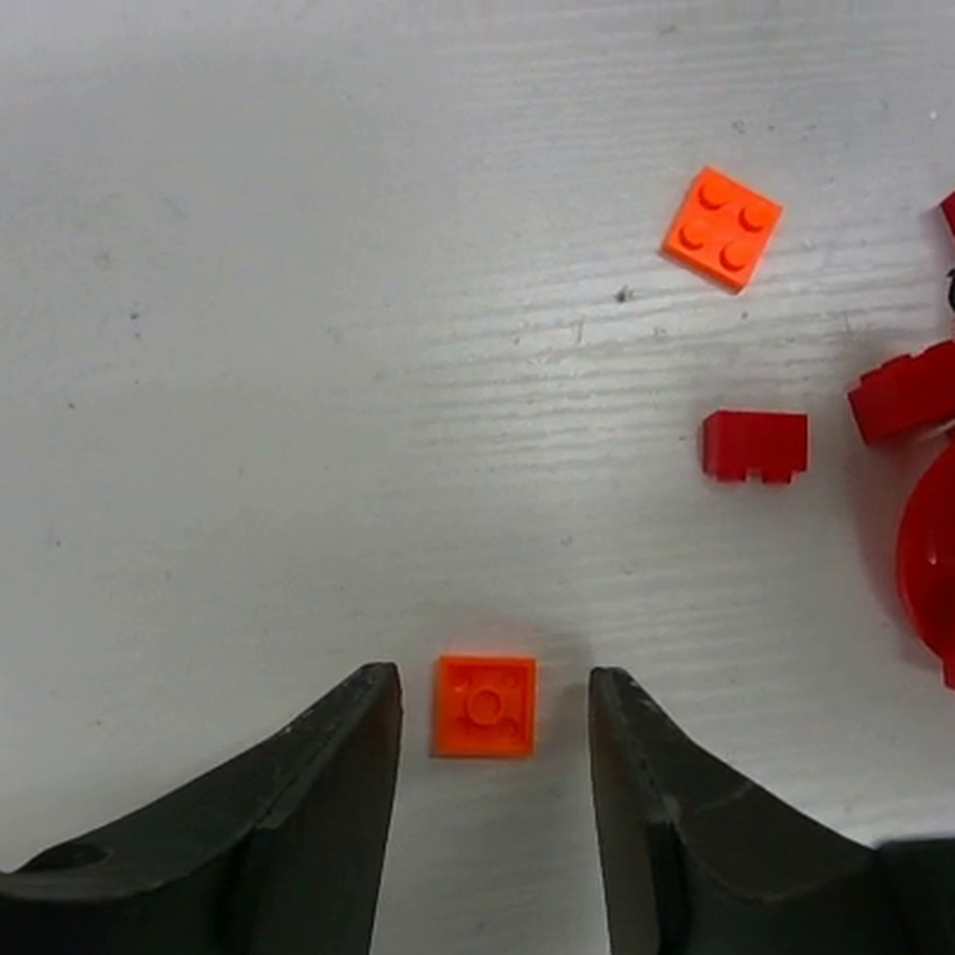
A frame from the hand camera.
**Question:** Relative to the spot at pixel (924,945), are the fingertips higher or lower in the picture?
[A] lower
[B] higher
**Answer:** [B] higher

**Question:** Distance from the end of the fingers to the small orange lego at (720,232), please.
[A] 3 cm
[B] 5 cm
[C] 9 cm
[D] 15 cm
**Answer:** [C] 9 cm

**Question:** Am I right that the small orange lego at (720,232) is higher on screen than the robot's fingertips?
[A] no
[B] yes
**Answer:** [B] yes

